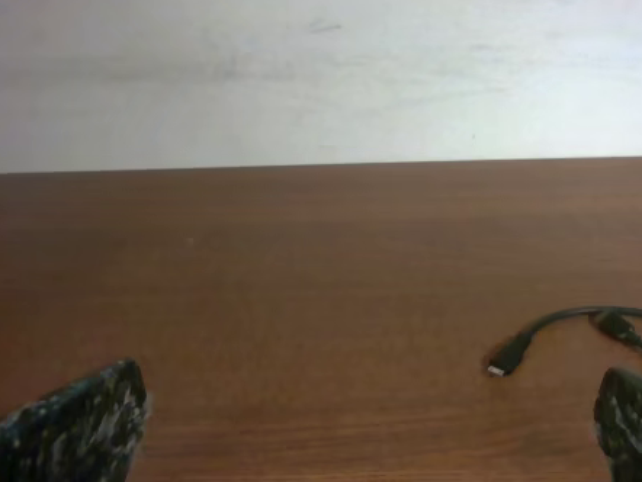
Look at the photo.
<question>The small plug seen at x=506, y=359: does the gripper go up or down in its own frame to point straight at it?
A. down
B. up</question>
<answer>A.</answer>
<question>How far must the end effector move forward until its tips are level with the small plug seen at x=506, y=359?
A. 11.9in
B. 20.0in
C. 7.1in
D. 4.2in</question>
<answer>C.</answer>
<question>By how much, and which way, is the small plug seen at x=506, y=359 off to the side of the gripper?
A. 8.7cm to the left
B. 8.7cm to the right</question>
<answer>B.</answer>
